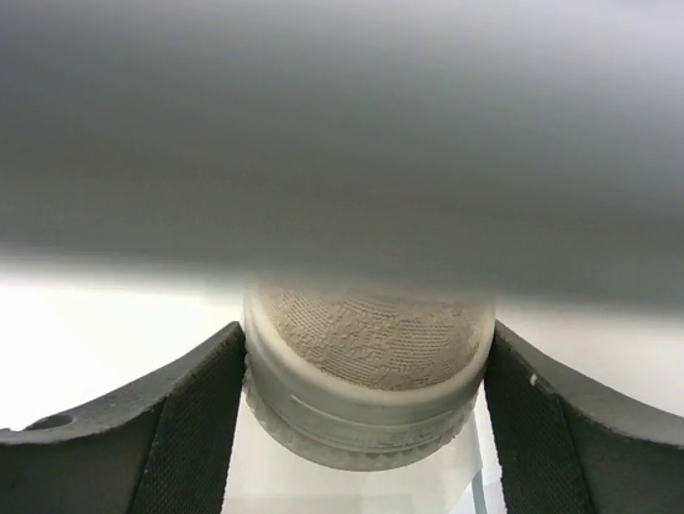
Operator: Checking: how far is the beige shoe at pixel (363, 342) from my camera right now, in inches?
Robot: 4.1 inches
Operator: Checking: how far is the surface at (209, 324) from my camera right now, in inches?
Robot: 6.5 inches
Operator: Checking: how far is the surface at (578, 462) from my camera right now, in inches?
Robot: 2.9 inches
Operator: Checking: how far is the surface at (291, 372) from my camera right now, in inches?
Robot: 4.1 inches
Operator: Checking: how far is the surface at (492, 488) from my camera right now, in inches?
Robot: 6.2 inches
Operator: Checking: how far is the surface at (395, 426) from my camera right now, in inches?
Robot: 4.1 inches
